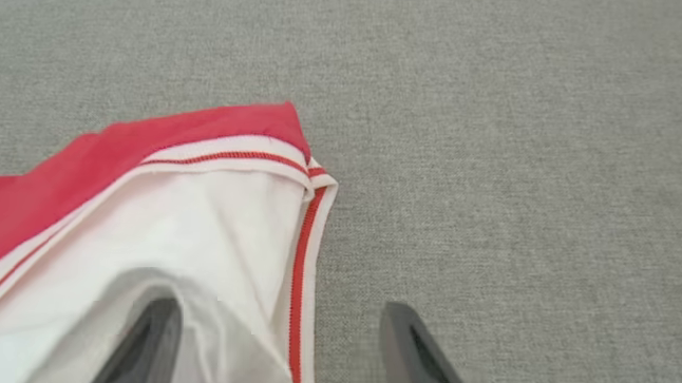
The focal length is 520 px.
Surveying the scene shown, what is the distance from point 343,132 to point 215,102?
0.180ft

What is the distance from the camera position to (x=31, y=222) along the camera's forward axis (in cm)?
15.4

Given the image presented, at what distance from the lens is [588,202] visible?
7.95 inches

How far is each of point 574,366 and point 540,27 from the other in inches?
6.74

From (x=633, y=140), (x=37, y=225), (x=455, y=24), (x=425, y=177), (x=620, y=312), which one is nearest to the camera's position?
(x=37, y=225)

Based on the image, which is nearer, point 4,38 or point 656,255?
point 656,255

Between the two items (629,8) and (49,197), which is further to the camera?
(629,8)

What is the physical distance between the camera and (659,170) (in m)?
0.21

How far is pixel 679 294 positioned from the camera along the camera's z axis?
181 millimetres

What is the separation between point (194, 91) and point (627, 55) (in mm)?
198

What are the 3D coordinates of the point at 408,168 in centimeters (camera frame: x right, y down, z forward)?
(2.5, -0.8, 20.3)

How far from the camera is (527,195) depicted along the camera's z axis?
0.657ft

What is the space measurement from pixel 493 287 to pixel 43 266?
5.48 inches

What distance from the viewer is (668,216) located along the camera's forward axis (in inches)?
7.92

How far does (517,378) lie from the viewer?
0.16 m

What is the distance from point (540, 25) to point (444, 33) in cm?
4.8

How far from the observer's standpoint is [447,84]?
0.770 ft

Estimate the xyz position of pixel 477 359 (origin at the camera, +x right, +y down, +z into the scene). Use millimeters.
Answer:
(41, 51, 159)

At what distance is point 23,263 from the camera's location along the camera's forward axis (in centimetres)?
14.0

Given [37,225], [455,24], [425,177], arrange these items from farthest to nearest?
[455,24] > [425,177] > [37,225]

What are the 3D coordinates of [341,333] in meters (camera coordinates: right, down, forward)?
(0.000, 0.044, 0.159)

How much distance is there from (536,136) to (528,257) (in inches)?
2.33

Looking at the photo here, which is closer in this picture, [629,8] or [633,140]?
[633,140]
